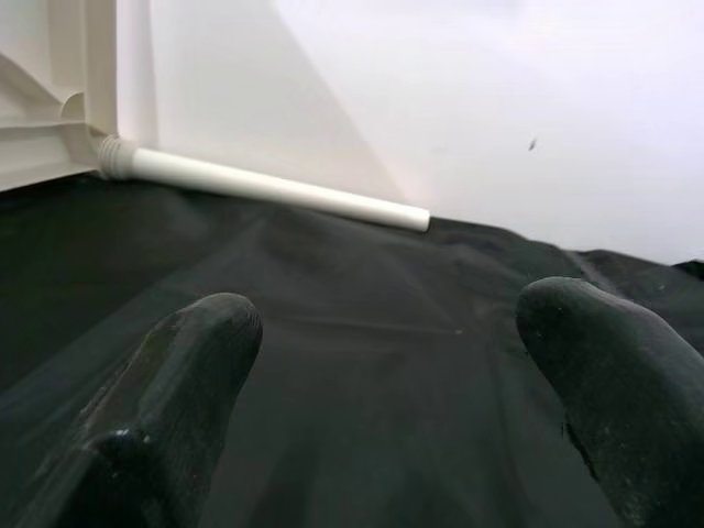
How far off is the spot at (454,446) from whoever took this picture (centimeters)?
19 centimeters, roughly.

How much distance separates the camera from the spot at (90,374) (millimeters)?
Approximately 199 millimeters.

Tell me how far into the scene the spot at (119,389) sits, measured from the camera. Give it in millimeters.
Roughly 63 millimeters.

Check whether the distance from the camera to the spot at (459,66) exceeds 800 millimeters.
No.

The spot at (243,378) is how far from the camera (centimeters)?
I'd say 9 centimeters.

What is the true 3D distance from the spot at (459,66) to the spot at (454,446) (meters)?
Around 0.45 meters, point to point.

